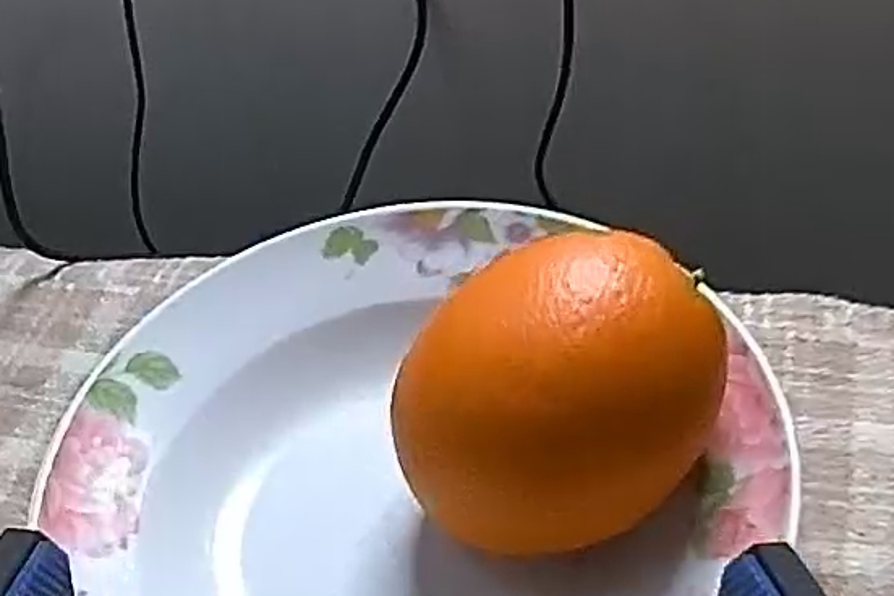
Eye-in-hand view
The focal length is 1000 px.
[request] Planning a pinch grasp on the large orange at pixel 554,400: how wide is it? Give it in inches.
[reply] About 2.9 in.
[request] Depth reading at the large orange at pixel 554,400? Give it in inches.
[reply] About 7.4 in.
